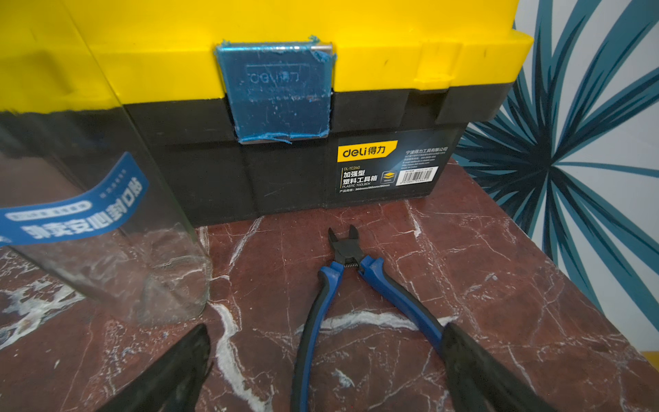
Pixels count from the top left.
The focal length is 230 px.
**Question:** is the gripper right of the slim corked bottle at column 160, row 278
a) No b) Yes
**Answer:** b)

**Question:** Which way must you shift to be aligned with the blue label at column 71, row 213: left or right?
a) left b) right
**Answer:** a)

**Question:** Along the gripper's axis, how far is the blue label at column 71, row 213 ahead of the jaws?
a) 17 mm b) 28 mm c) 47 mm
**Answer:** a)

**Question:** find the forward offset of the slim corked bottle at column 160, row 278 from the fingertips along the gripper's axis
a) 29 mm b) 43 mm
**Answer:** b)

